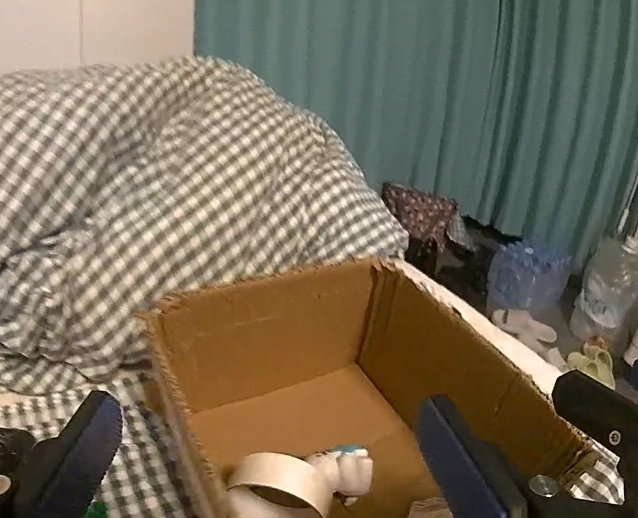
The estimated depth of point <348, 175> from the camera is 63 cm.
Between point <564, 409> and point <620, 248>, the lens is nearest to point <564, 409>.
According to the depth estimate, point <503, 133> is 207 cm from the camera.
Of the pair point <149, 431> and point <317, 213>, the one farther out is point <317, 213>.
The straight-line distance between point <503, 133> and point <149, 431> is 221 cm.
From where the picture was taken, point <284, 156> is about 54 cm away.
